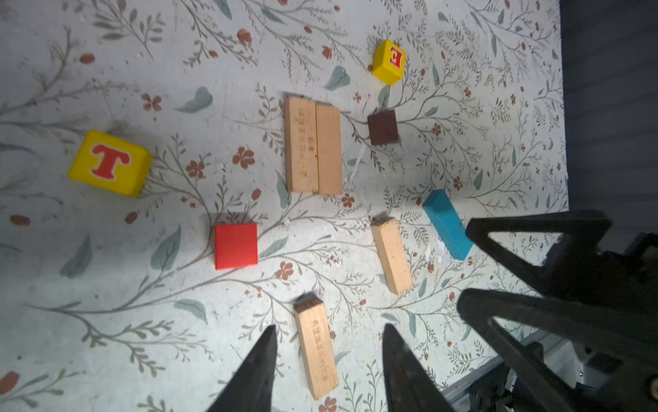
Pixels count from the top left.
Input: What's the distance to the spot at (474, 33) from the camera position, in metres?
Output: ~0.344 metres
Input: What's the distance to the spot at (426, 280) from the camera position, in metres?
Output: ~0.288 metres
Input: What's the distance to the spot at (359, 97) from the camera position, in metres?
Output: ~0.245 metres
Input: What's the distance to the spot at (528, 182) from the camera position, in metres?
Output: ~0.412 metres
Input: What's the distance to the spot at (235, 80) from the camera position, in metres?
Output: ~0.188 metres
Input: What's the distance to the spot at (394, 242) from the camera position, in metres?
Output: ~0.246 metres
